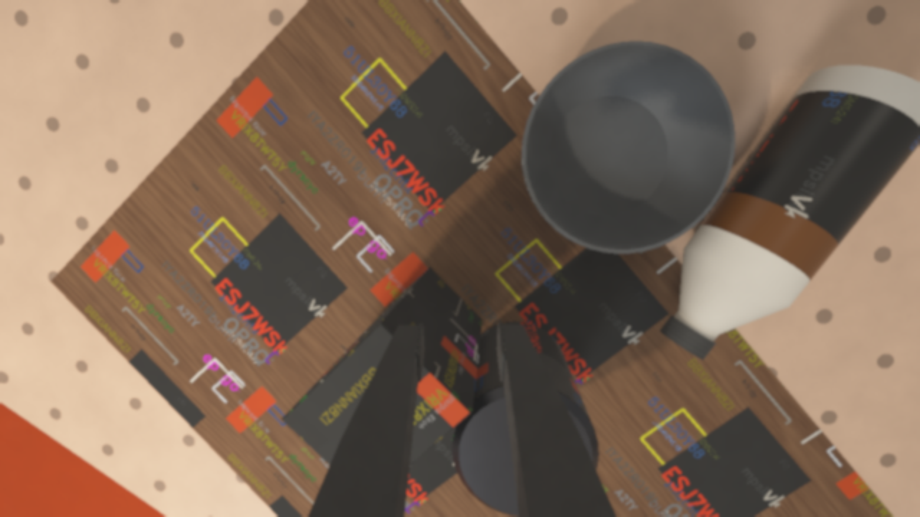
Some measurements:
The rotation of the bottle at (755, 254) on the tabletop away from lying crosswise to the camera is 59 deg.
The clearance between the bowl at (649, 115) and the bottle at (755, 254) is 1.2 centimetres.
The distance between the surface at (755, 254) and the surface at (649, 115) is 10.9 centimetres.
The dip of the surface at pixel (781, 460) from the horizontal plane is 0 deg.
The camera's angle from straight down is 10 deg.
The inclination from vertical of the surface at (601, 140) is 90 deg.
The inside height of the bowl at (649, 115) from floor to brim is 4.3 centimetres.
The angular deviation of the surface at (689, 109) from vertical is 26 deg.
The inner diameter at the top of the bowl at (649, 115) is 11.4 centimetres.
